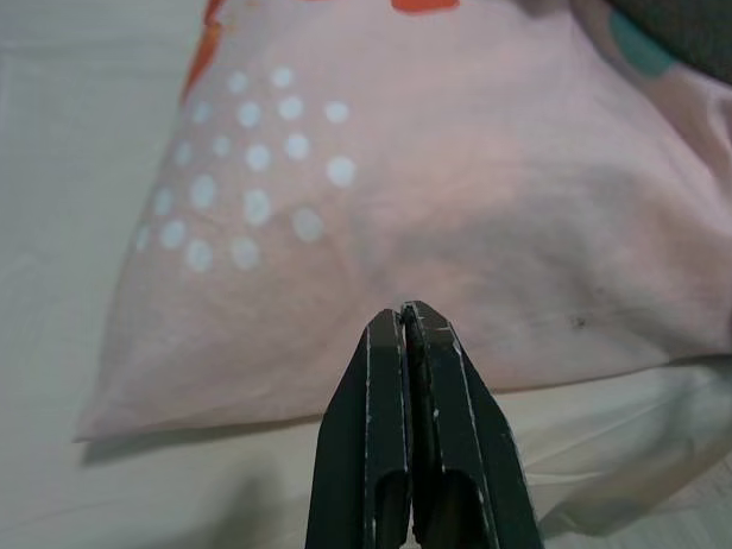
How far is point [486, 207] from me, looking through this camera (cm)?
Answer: 21.3 centimeters
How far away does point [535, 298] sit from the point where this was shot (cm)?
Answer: 23.1 centimeters
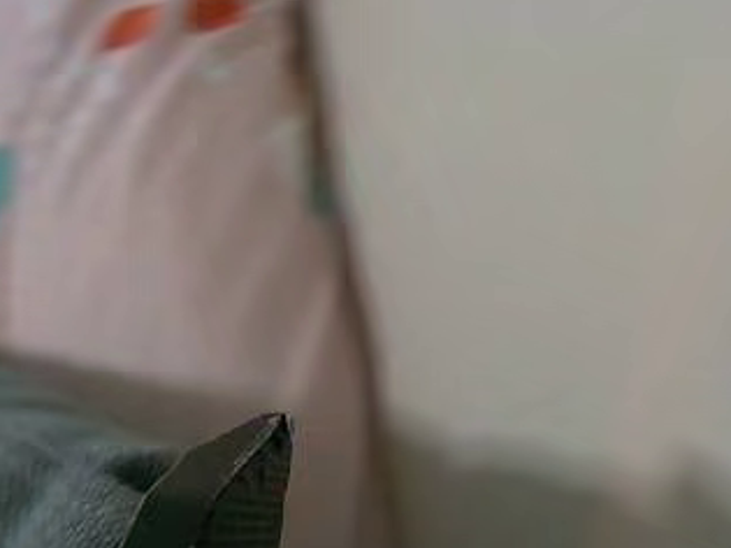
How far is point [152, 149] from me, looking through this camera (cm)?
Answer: 33.2 centimeters
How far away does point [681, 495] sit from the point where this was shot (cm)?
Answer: 16.7 centimeters
